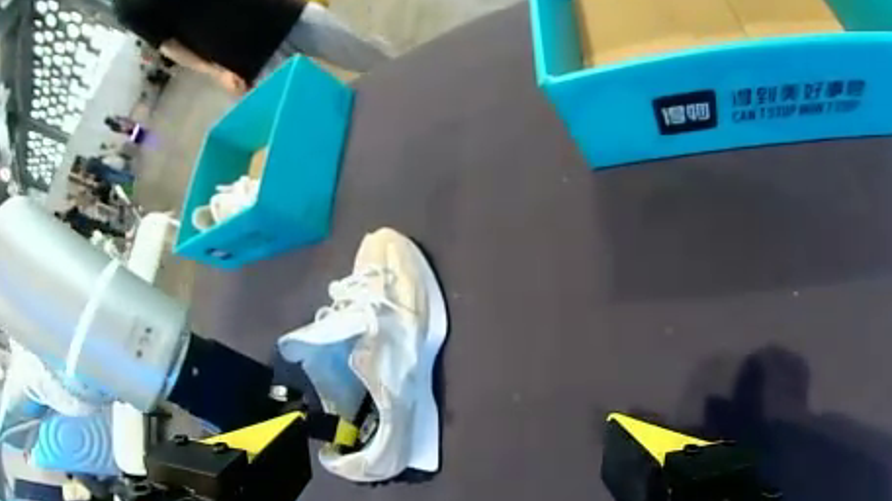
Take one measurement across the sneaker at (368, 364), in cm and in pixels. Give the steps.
Actual size ~ 14.9 cm
Edge pixels: (315, 384), (445, 336)
Size in pixels = sqrt((445 - 315)**2 + (384 - 336)**2) = 139 px
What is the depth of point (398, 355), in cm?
39.9
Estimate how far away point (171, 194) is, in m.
3.733
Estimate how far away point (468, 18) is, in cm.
189.6
